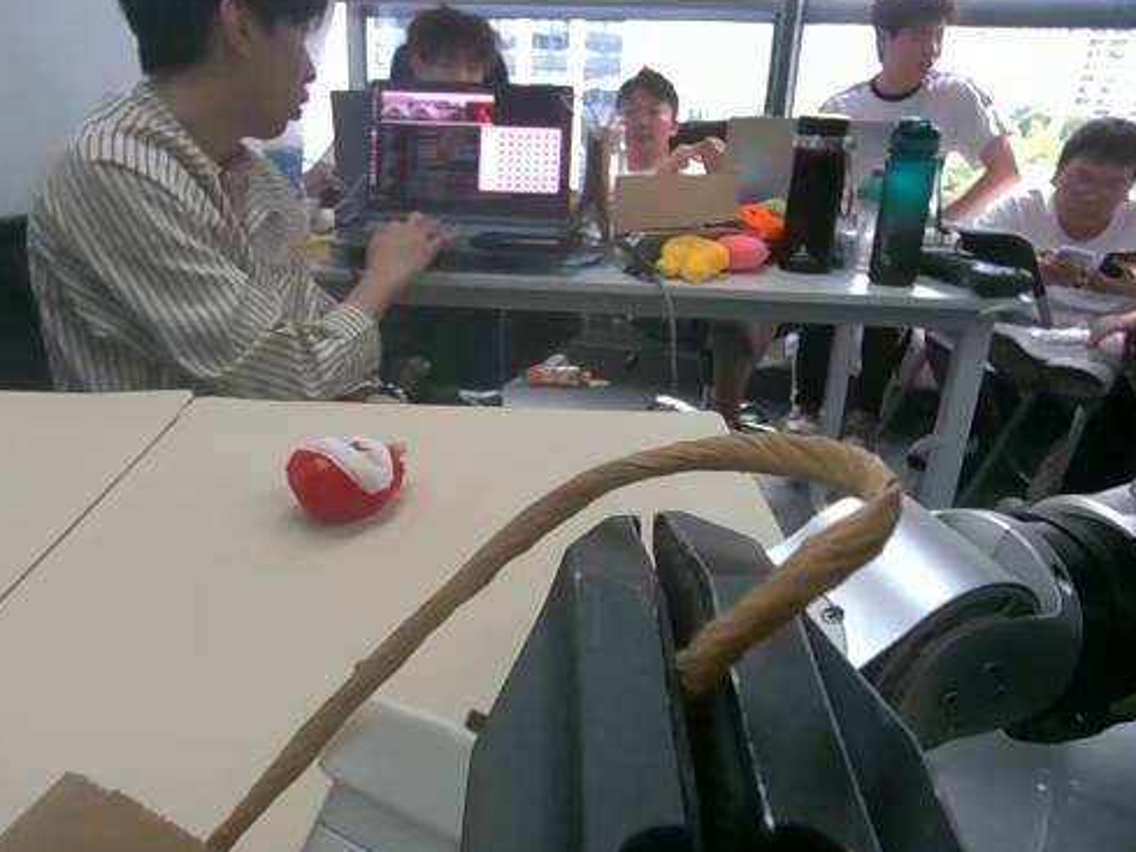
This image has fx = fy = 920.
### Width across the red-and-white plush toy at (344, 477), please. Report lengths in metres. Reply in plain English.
The span of the red-and-white plush toy at (344, 477) from edge to edge is 0.065 metres.

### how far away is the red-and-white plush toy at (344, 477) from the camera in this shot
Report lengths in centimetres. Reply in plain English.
Relative to the camera, the red-and-white plush toy at (344, 477) sits at a depth of 52.0 centimetres.

